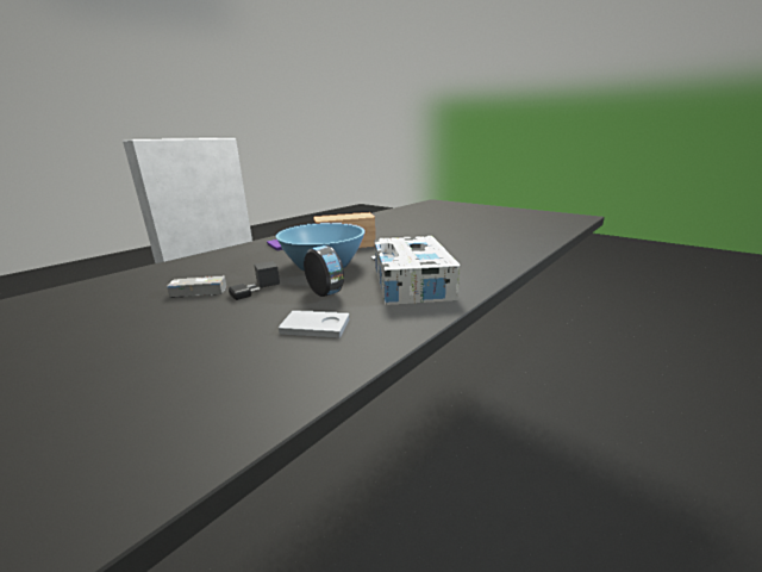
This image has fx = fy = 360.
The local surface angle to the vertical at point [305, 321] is 90 deg.
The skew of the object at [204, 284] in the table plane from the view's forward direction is 83 deg.
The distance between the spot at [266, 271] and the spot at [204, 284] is 0.108 m.
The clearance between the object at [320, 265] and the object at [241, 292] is 0.084 m.
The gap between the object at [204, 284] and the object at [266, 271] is 0.055 m.
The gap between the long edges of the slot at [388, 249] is 0.029 m.
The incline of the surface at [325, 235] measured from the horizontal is 64 deg.
